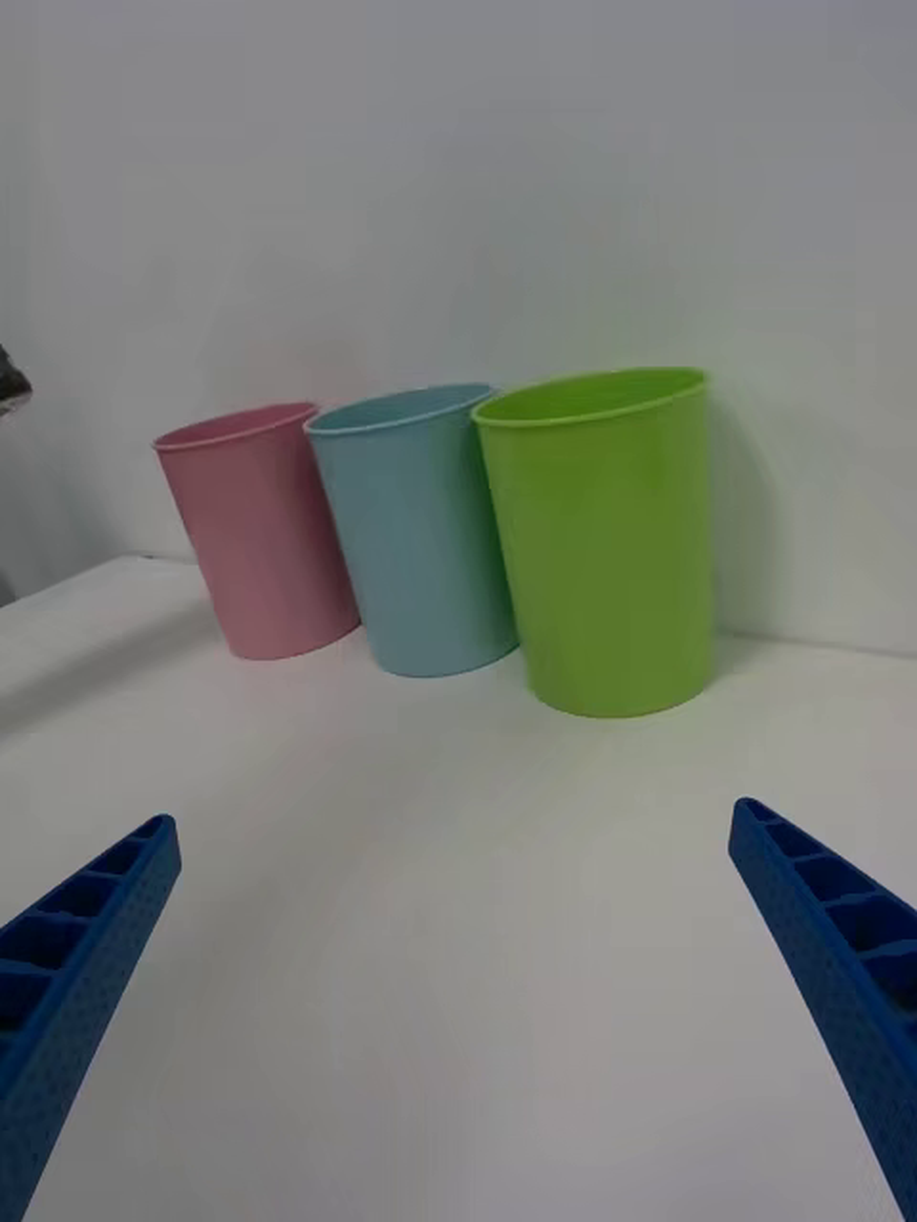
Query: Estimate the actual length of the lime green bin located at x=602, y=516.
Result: 250 millimetres.
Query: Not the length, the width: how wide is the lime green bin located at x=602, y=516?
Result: 135 millimetres.
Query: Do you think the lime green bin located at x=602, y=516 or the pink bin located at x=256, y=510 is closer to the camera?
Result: The lime green bin.
